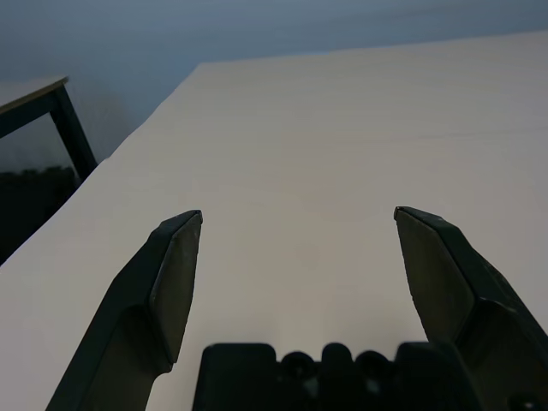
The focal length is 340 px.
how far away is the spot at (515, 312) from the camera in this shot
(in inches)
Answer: Looks like 2.8 inches.
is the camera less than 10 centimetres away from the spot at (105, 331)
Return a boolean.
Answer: True
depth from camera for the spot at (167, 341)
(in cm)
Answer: The depth is 8.3 centimetres.
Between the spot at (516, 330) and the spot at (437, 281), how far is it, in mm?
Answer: Roughly 25 millimetres.
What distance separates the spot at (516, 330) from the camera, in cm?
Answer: The spot at (516, 330) sits about 7.0 centimetres away.
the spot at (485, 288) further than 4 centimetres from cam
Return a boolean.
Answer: True
